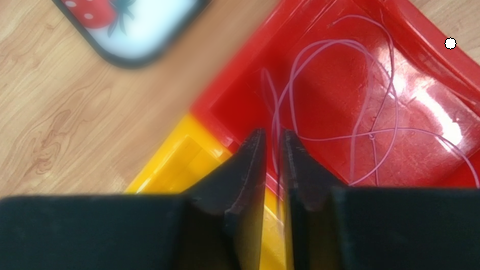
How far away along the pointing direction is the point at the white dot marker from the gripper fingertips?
Along where the gripper points, the separation between its tips and the point at the white dot marker is 3.4 centimetres.

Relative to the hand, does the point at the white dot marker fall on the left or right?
With the gripper as reference, the point at the white dot marker sits to the right.

